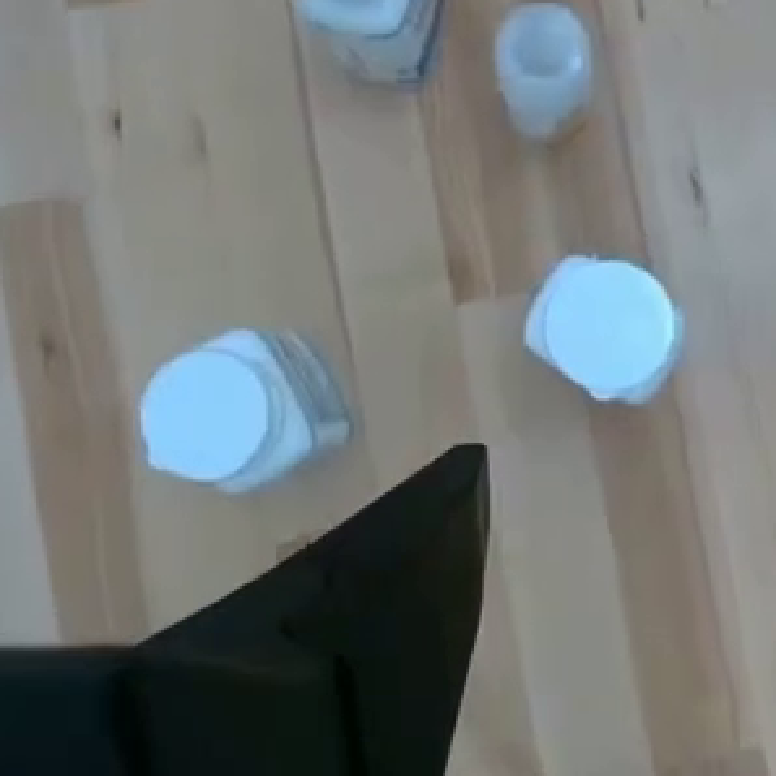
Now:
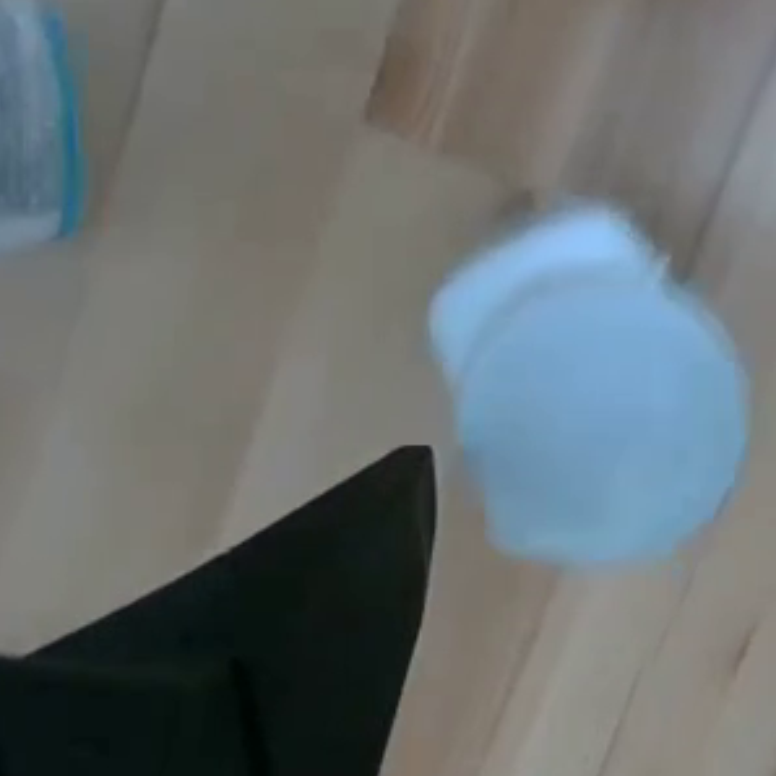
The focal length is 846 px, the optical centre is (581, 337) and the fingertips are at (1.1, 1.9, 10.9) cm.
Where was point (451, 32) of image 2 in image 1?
[473, 236]
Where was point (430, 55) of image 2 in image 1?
[469, 252]
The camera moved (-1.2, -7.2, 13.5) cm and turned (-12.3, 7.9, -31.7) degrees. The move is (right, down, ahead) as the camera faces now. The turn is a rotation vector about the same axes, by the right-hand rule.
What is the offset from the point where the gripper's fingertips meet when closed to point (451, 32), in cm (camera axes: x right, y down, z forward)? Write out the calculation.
In image 1: (473, 236)
Lens distortion: small
Corrected for the turn = (473, 236) rotated by (12.3, -7.9, 31.7) degrees = (475, -31)
Parallax in y = -31 - 32 = -63 px
Pixels from centre = -31 - 337 = -368 px
Depth = (focal length · move down - pixels from centre · move ahead) / parallax = (846 · (-7.2) - (-368) · 13.5) / (-63) = (-6091.2 - (-4968)) / (-63) = -1123.2 / (-63) = 17.8 cm
Right of the camera = (x - centre x) · depth / focal length = (451 - 581) · 17.8 / 846 = -2.7 cm
Down from the camera = (y - centre y) · depth / focal length = (32 - 337) · 17.8 / 846 = -6.4 cm
From the fingertips = (right, down, depth) - fingertips = (-2.7, -6.4, 17.8) - (1.1, 1.9, 10.9) = (-3.8, -8.3, 6.9) cm
Would closing now pinch that exact spot? no
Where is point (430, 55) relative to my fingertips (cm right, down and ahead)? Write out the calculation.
In image 1: (469, 252)
Lens distortion: small
Corrected for the turn = (469, 252) rotated by (12.3, -7.9, 31.7) degrees = (463, -18)
Parallax in y = -18 - 55 = -73 px
Pixels from centre = -18 - 337 = -355 px
Depth = (focal length · move down - pixels from centre · move ahead) / parallax = (846 · (-7.2) - (-355) · 13.5) / (-73) = (-6091.2 - (-4792.5)) / (-73) = -1298.7 / (-73) = 17.8 cm
Right of the camera = (x - centre x) · depth / focal length = (430 - 581) · 17.8 / 846 = -3.2 cm
Down from the camera = (y - centre y) · depth / focal length = (55 - 337) · 17.8 / 846 = -5.9 cm
From the fingertips = (right, down, depth) - fingertips = (-3.2, -5.9, 17.8) - (1.1, 1.9, 10.9) = (-4.3, -7.8, 6.9) cm
Would closing now pinch that exact spot? no
